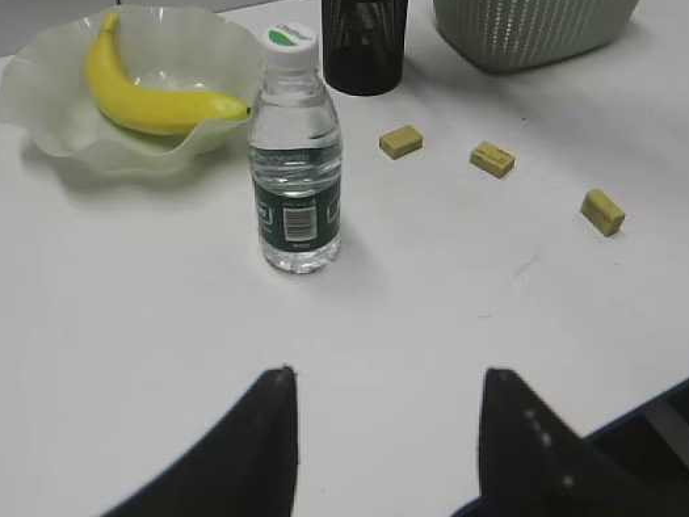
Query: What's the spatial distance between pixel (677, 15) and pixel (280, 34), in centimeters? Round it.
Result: About 57 cm apart.
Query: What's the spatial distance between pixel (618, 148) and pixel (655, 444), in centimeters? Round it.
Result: About 74 cm apart.
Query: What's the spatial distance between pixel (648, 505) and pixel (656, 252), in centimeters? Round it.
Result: About 44 cm apart.
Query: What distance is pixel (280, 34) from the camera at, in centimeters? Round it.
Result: It's about 34 cm away.
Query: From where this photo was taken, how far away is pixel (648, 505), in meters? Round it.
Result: The depth is 0.07 m.
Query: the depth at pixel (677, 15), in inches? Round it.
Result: Around 28 in.
